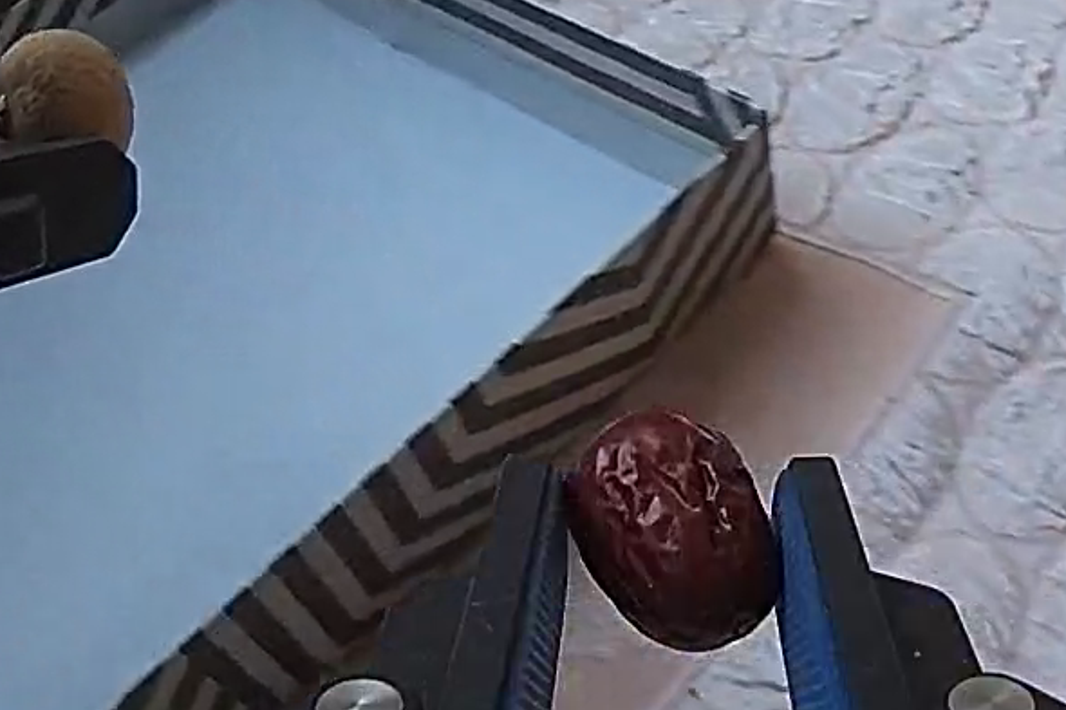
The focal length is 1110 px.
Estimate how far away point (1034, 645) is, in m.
0.174
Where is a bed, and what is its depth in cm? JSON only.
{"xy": [1001, 87], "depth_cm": 27.4}
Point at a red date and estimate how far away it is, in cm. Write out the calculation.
Location: (671, 551)
Edge pixels: (620, 416), (726, 645)
Size in pixels = √((726 - 620)² + (645 - 416)²) = 252 px
Physical size ≈ 2.7 cm
Distance = focal length · physical size / size in pixels = 1110 · 2.7 / 252 = 11.9 cm
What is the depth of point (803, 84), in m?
0.286
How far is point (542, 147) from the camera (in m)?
0.275
